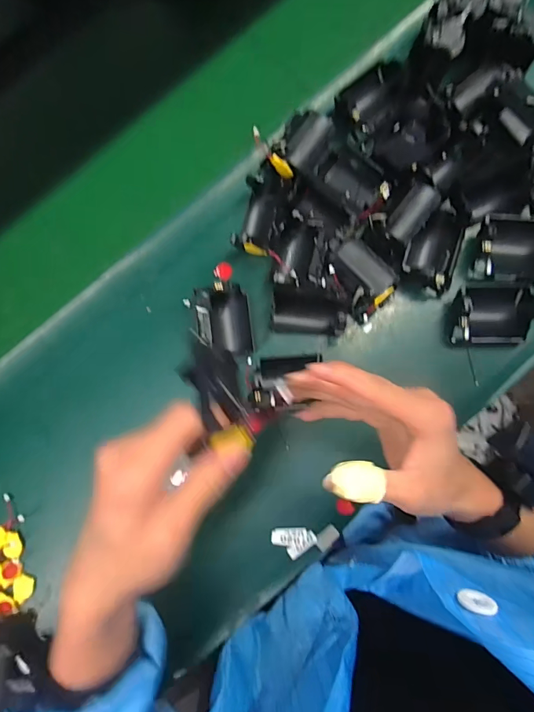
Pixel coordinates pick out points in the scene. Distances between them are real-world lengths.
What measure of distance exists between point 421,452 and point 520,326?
0.206 meters

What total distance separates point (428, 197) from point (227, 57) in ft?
0.983

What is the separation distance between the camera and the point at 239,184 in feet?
1.429

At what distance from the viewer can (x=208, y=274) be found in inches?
18.05

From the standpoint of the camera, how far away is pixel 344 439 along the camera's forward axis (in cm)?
39.9

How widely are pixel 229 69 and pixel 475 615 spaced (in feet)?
1.884

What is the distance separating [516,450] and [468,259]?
0.651ft

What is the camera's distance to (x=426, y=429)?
27.6 centimetres

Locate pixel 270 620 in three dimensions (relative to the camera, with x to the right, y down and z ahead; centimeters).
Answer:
(0.3, 27.3, 42.7)

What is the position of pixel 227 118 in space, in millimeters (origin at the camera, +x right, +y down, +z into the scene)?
(-48, -292, 510)

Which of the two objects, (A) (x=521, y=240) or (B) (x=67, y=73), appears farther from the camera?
(B) (x=67, y=73)

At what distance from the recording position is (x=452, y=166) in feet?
1.394

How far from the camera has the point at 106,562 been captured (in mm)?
231

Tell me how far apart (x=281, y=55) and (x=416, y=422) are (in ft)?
1.541

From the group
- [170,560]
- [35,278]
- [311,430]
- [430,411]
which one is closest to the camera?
[170,560]

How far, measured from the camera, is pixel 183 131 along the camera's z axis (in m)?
0.512

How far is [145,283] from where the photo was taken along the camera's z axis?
1.444 ft

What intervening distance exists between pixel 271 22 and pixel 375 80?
6.02 inches

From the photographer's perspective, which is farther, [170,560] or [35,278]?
[35,278]

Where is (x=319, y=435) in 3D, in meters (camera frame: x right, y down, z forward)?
(0.051, 0.078, 0.407)

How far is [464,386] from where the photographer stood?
41.2 cm

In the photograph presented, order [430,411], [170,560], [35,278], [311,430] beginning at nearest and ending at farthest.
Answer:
[170,560], [430,411], [311,430], [35,278]

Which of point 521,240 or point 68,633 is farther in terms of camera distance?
point 521,240
